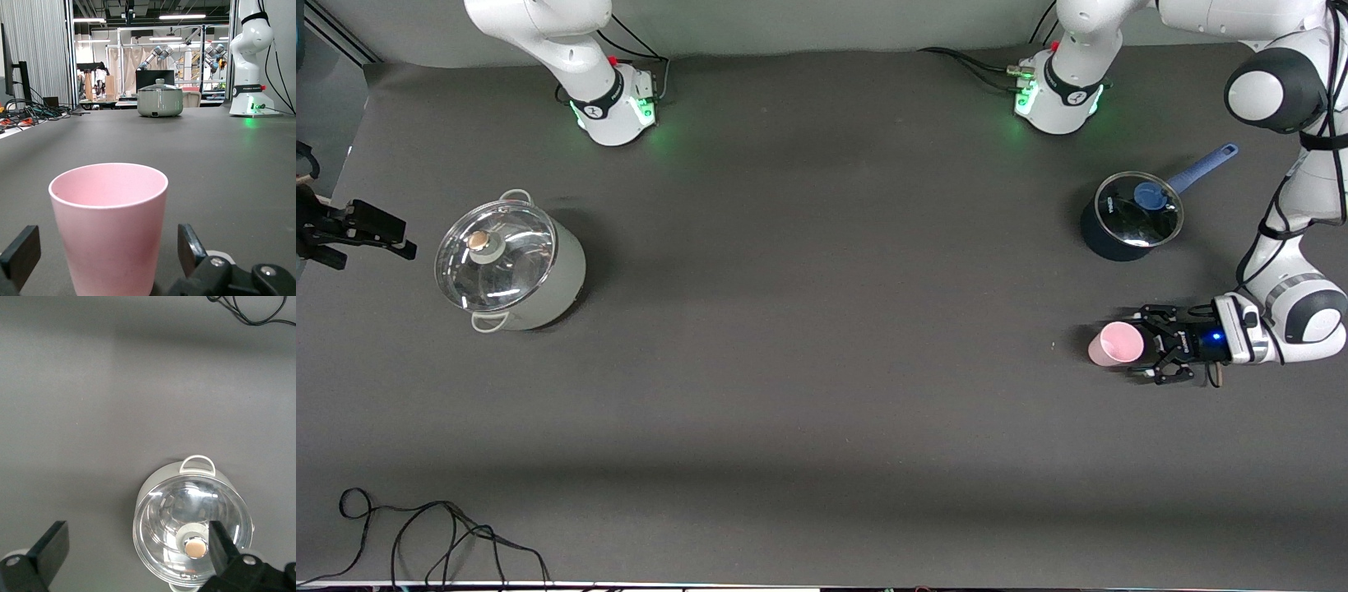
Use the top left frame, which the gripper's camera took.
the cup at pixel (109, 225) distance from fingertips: 5.0 centimeters
